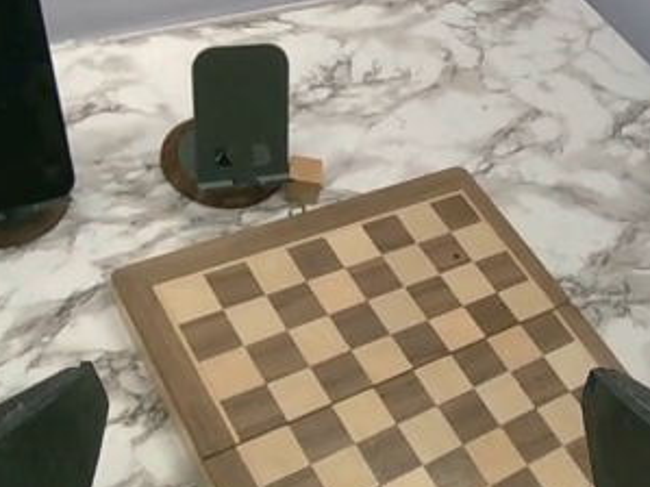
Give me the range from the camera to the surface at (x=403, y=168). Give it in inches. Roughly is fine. 27 in.
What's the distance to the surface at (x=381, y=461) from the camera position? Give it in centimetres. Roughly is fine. 50 cm.
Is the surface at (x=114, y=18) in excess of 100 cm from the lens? No.
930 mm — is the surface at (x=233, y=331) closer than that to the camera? Yes.
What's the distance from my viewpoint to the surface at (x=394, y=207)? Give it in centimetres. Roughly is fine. 63 cm.
